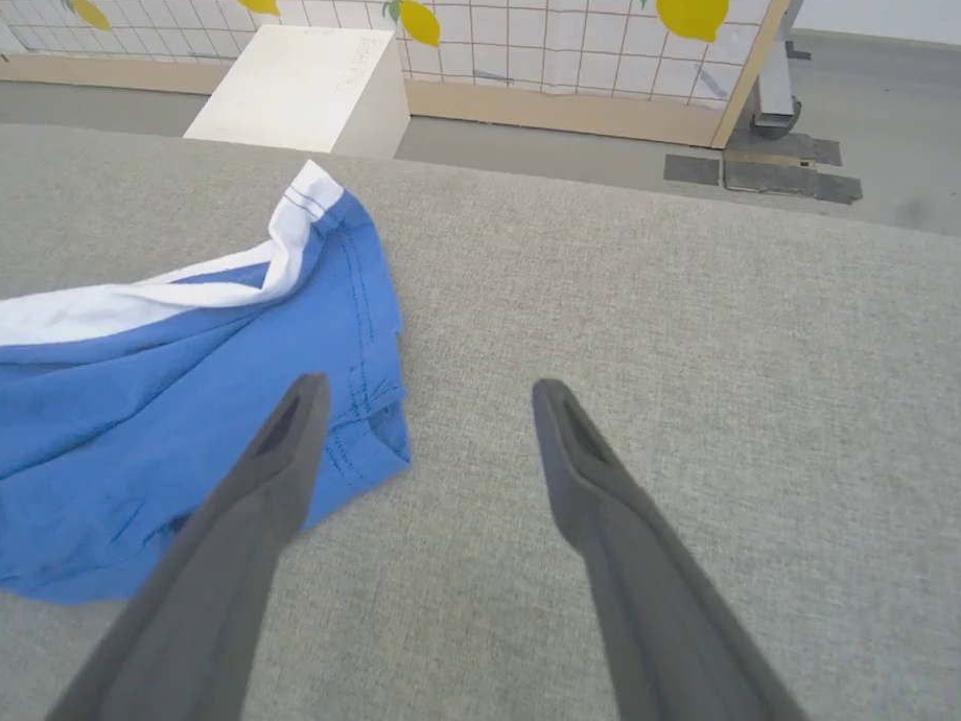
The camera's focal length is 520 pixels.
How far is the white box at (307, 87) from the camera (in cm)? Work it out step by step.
Actual size ≈ 26.8 cm
Opposite edges: (223, 81), (405, 95)
Size in the image = sqrt((405 - 223)^2 + (95 - 81)^2) = 183 px
Depth = focal length * actual size / size in the image = 520 * 26.8 / 183 = 76.2 cm
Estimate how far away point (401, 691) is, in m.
0.166
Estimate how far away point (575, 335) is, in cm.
22.3
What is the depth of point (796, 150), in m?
0.709
